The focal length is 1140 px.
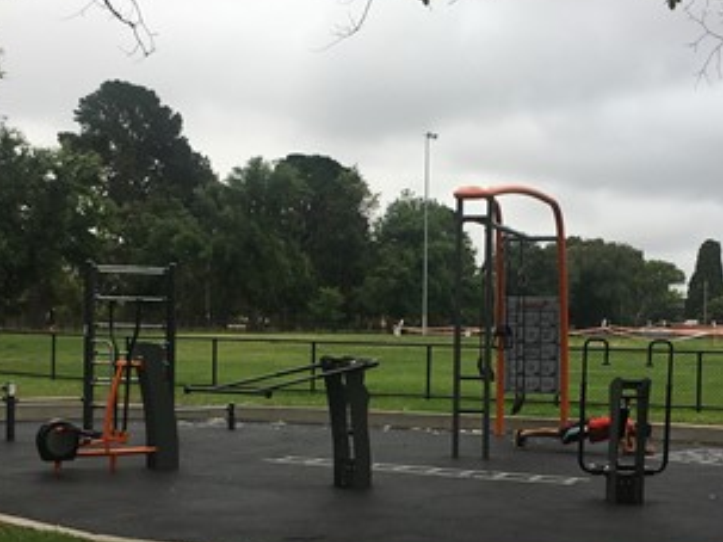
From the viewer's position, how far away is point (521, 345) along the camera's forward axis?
14.2 meters

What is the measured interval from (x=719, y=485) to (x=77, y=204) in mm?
51566

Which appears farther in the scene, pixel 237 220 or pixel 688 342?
pixel 237 220

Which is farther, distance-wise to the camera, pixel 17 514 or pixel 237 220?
pixel 237 220

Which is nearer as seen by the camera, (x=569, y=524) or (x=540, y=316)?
(x=569, y=524)

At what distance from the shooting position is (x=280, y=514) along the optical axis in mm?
8772

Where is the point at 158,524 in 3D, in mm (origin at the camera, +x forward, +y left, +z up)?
(8379, 1495, -1873)

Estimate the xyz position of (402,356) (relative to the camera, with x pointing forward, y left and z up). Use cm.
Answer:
(3752, -136, -286)

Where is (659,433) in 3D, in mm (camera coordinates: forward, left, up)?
(15503, -4166, -2261)

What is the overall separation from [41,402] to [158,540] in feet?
37.0

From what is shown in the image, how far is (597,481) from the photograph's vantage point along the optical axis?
1087cm

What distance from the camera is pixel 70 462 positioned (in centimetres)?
1206

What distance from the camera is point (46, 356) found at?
32.9 meters

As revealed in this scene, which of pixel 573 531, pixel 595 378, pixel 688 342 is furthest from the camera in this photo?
pixel 688 342

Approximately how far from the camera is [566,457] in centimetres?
1291

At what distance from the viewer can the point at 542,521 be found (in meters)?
8.49

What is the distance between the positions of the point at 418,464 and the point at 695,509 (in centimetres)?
369

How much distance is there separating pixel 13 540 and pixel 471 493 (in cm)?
411

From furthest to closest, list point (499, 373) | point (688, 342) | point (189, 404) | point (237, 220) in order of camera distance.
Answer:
point (237, 220) → point (688, 342) → point (189, 404) → point (499, 373)

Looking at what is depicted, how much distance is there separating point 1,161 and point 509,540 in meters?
54.5

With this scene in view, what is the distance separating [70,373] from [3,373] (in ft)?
5.05

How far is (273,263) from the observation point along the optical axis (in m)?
79.7

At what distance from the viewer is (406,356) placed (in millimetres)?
37483
